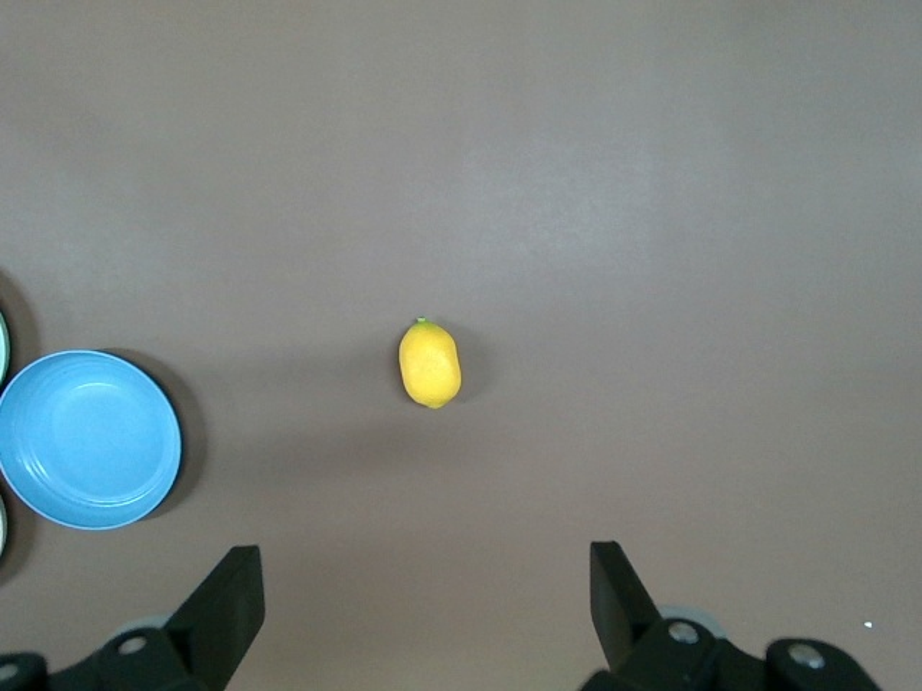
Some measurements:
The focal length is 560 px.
Would a 230 millimeters advance of the TCP along its approach vector fall short of the lemon? Yes or no?

Yes.

Is the robot's tool lined up with the lemon, allowing 8 millimeters of error? Yes or no?

No.

